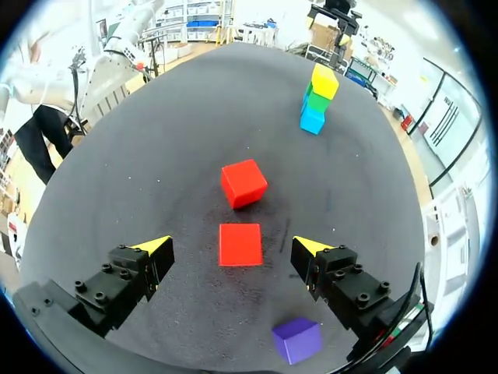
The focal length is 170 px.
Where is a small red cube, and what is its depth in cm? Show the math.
Pixel: (241, 249)
Edges: (219, 245), (261, 245)
Span in pixels = 261 - 219 = 42 px
Real span ≈ 2.8 cm
Distance = focal length × real span / span in pixels = 170 × 2.8 / 42 = 11.3 cm
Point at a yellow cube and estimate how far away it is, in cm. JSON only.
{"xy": [324, 81], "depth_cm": 17.1}
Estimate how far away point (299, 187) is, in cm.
17.4
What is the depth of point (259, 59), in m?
0.408
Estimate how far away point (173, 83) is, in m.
0.274
